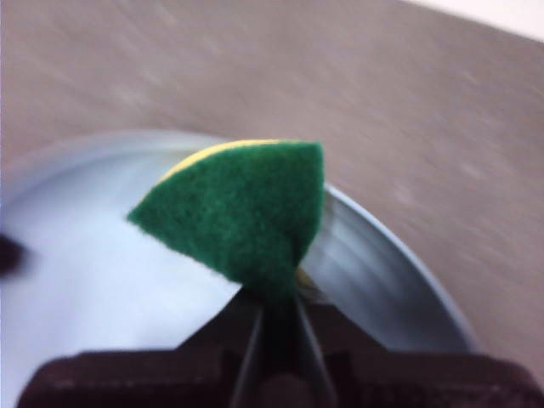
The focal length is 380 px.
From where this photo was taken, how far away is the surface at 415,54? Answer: The surface at 415,54 sits about 19.9 inches away.
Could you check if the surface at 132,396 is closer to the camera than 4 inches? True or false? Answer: true
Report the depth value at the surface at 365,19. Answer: Roughly 21.2 inches.
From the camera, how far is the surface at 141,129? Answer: It's about 16.0 inches away.
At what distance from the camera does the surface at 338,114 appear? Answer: 17.3 inches from the camera.
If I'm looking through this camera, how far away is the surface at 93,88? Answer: The depth is 16.9 inches.
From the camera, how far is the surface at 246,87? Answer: Looks like 17.8 inches.
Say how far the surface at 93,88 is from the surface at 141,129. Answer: 3.2 inches or so.
